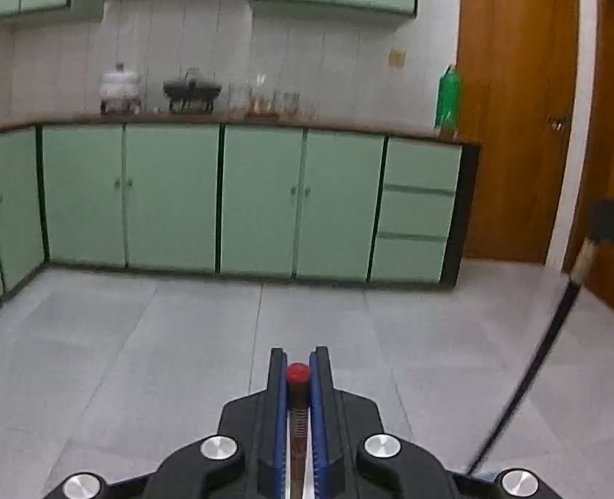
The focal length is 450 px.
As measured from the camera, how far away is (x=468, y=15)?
85.80 inches

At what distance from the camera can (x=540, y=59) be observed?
7.449 feet

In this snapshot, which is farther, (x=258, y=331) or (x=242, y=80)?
(x=242, y=80)

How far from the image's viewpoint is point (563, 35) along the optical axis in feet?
7.270

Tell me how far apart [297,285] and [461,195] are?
2.963ft

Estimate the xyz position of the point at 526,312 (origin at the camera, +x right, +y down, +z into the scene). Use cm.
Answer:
(110.7, 31.9, 203.7)

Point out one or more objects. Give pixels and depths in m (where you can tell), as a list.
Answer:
- chopstick (295, 442)
- doors (515, 101): 2.364 m

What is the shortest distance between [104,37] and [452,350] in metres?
2.409

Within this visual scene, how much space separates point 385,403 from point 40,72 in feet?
8.356

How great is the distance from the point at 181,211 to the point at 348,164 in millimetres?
794

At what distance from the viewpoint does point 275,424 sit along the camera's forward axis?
9.0 cm

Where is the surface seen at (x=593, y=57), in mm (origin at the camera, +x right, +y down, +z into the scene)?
(1802, -1190, 2164)

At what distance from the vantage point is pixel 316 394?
99 mm

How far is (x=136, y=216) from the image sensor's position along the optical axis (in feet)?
6.531

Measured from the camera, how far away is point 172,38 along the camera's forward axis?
7.127 feet

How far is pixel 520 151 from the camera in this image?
97.37 inches

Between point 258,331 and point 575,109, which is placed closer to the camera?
point 258,331
